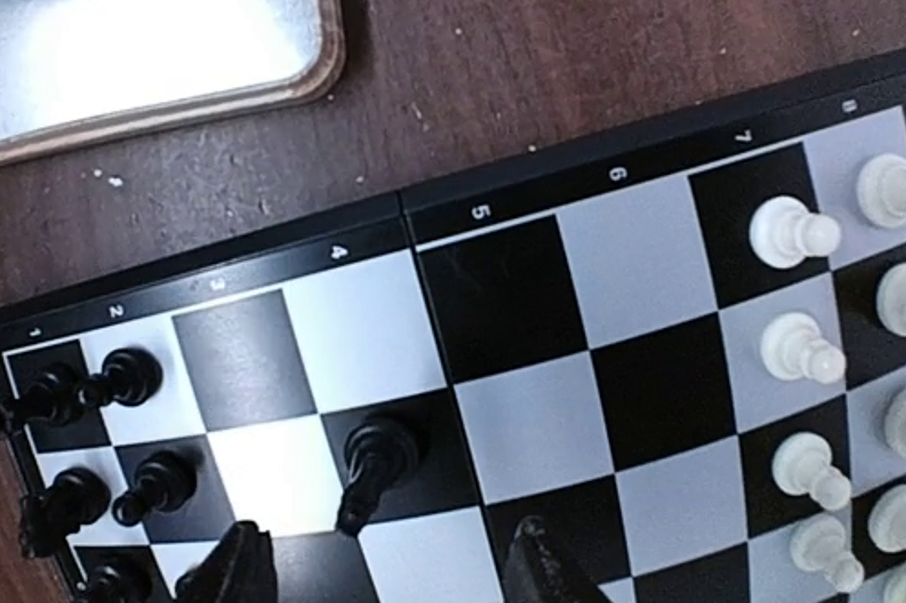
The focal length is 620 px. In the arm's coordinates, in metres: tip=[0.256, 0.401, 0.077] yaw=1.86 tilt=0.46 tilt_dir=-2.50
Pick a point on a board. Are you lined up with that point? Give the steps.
Board: pixel (569, 334)
Going straight down, the gripper lands at: (420, 456)
Error right in the picture: about 0.034 m
Error up in the picture: about 0.029 m
Picture right, in the arm's axes = (cos(yaw), sin(yaw)) = (cos(1.86), sin(1.86)) = (-0.285, 0.958)
Picture up, in the arm's axes = (-sin(yaw), cos(yaw)) = (-0.958, -0.285)
Move = error right * picture right + error up * picture up = 0.034 * (-0.285, 0.958) + 0.029 * (-0.958, -0.285) = (-0.037, 0.024) m
Goal = tip + move = (0.256, 0.401) + (-0.037, 0.024) = (0.219, 0.425) m
Distance to move = sqrt((-0.037)^2 + 0.024^2) = 0.044 m
Lined up (within 0.02 m)? 0.044 >= 0.02, so no
